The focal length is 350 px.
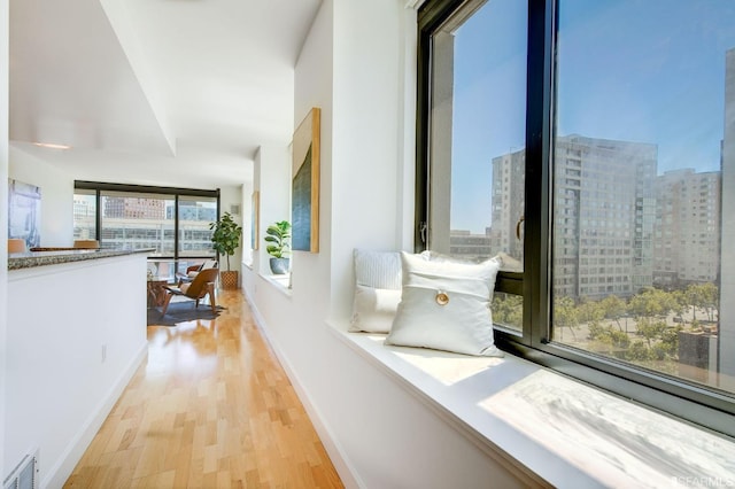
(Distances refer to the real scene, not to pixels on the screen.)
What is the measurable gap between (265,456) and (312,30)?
8.55ft

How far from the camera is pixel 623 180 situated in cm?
108

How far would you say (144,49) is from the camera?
258 centimetres

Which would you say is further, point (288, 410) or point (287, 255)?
point (287, 255)

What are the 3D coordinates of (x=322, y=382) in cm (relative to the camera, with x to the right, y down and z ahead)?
(-27, 83, 210)

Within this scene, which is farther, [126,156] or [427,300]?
[126,156]

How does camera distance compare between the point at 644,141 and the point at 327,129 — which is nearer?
the point at 644,141

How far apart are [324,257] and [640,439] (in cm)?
161

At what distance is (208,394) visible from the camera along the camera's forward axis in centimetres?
260

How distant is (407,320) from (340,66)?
1.45 meters

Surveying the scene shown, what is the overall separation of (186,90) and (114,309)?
2.08m

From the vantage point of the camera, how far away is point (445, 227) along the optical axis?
1.89 metres

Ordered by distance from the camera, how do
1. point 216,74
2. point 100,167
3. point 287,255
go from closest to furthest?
point 216,74, point 287,255, point 100,167

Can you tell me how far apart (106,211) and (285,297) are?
7295mm

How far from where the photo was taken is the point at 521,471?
0.71 m

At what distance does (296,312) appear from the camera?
2.79 m

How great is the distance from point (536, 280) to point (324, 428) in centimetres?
142

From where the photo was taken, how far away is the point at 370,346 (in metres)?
1.53

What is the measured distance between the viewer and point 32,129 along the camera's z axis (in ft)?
12.9

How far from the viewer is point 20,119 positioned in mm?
3582

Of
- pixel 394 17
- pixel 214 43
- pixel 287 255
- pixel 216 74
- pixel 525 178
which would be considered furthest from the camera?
pixel 287 255

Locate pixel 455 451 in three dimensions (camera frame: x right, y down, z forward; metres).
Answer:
(0.23, 0.54, 0.92)

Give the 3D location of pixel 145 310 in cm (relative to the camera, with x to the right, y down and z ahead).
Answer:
(-220, 65, 348)
